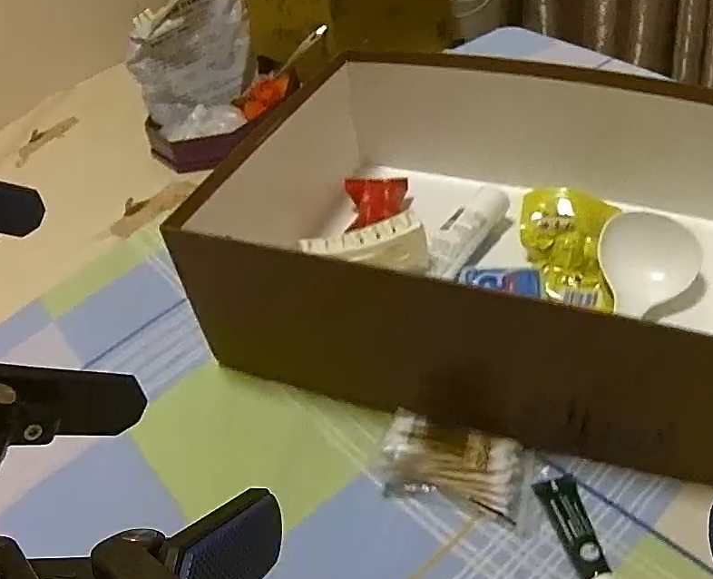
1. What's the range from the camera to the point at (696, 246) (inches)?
16.7 in
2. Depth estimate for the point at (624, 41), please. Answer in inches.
60.5 in
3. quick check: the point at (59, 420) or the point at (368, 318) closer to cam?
the point at (59, 420)
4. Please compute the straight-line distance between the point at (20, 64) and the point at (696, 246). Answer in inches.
67.5 in
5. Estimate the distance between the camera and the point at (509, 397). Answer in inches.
13.8 in
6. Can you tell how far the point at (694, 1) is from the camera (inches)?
52.0 in
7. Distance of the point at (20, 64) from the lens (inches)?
61.9 in
